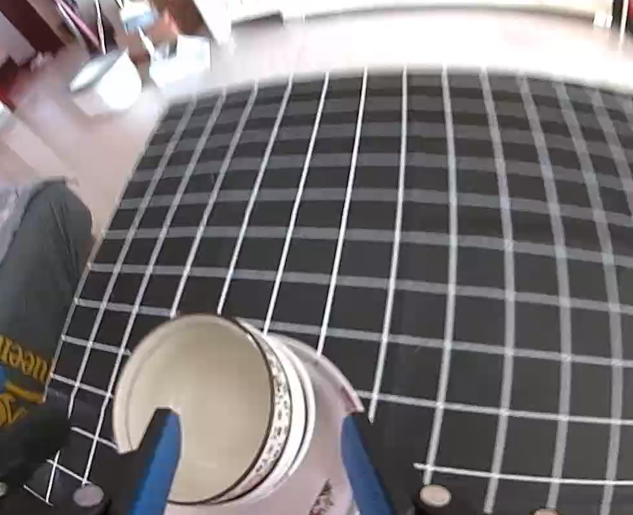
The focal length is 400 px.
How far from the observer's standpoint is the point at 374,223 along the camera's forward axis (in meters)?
0.368

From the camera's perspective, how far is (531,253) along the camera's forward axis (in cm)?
31.7

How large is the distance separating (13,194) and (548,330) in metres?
0.890

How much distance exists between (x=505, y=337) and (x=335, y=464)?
16.5cm

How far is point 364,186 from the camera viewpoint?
39.5 cm

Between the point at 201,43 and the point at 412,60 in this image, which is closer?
the point at 412,60

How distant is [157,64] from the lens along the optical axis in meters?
1.479

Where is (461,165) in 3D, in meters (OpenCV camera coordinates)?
(0.149, -0.096, 0.381)

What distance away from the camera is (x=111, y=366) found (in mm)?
357

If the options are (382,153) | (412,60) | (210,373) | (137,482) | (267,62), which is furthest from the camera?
(267,62)

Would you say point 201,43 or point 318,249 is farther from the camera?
point 201,43

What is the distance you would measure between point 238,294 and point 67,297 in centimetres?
47.4

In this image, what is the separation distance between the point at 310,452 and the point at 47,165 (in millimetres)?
1896

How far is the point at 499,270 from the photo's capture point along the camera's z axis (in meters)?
0.317

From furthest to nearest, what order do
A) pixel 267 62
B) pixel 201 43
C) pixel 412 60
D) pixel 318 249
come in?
pixel 201 43
pixel 267 62
pixel 412 60
pixel 318 249

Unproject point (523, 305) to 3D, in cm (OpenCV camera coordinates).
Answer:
(17.3, 3.3, 29.6)

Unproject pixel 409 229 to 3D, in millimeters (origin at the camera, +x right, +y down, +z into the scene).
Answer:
(85, -26, 357)

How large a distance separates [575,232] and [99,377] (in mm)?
494

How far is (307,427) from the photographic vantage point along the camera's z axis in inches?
8.12

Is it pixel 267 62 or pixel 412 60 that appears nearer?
pixel 412 60

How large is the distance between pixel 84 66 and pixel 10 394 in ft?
5.407

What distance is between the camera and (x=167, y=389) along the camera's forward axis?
207 mm

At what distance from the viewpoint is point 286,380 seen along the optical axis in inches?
7.77
